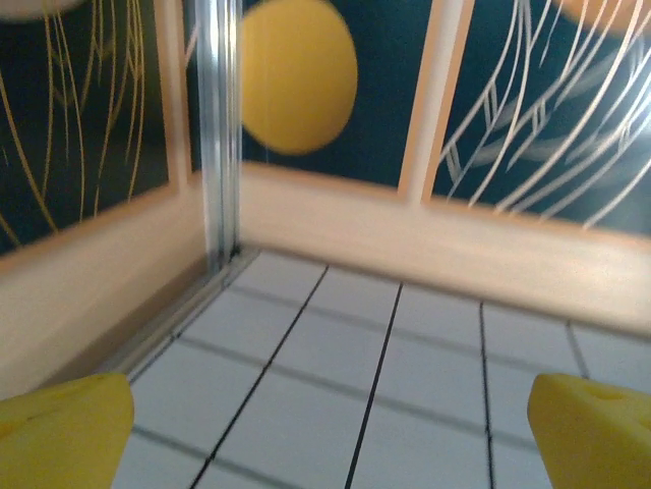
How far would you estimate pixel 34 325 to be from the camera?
1.120 ft

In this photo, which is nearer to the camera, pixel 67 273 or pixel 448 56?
pixel 67 273

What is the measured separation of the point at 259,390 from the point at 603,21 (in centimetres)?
46.9

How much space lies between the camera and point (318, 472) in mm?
289

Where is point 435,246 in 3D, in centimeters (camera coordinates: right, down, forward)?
(14.4, -0.1, 51.6)

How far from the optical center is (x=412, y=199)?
502mm

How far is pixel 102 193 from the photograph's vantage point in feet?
1.261

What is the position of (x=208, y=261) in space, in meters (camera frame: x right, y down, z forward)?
(-0.172, 0.021, 0.597)

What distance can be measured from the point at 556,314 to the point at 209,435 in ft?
1.398

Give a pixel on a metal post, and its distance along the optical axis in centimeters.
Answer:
(219, 132), 51.0 centimeters

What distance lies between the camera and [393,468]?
29.7cm

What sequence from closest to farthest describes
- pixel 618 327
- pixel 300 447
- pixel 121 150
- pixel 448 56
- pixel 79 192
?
pixel 300 447 < pixel 79 192 < pixel 121 150 < pixel 448 56 < pixel 618 327

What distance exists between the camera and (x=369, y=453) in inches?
12.01

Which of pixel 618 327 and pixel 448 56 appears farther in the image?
pixel 618 327

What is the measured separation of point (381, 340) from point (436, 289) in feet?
0.451

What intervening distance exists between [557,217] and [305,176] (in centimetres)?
30.8

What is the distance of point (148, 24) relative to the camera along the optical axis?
391mm

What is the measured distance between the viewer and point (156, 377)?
35.2 cm
